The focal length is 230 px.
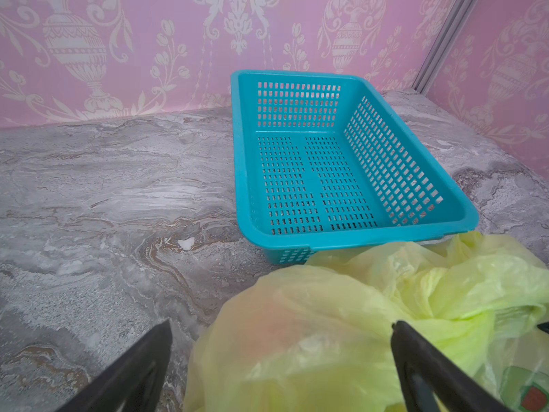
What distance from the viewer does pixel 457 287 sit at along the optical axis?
0.145 m

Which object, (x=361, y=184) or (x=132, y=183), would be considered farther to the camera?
(x=361, y=184)

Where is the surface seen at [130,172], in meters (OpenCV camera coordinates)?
(-0.233, -0.050, 0.382)

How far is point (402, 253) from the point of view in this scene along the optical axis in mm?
177

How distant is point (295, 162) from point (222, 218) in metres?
0.174

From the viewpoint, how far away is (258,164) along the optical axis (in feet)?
1.374

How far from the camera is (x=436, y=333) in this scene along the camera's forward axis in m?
0.132

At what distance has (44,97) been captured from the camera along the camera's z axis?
1.426 feet

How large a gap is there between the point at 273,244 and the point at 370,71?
0.651 m

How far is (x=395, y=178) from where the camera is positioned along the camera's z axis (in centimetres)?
34.8

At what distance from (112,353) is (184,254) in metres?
0.112

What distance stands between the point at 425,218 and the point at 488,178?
30.4 centimetres

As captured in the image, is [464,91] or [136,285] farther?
[464,91]

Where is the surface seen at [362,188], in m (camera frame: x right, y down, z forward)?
(0.156, -0.029, 0.406)

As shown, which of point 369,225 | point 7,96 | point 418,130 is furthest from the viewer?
point 418,130

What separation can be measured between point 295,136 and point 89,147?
1.236 feet

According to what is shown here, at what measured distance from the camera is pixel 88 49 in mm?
409

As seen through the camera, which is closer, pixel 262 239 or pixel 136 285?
pixel 262 239

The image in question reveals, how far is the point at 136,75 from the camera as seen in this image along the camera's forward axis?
0.459m

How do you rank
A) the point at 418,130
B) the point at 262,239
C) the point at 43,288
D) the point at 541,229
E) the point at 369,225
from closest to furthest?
1. the point at 262,239
2. the point at 43,288
3. the point at 369,225
4. the point at 541,229
5. the point at 418,130

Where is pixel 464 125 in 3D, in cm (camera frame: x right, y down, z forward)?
(50.2, -19.8, 59.2)

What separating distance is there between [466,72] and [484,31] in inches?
3.55

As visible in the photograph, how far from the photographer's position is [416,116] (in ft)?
1.972
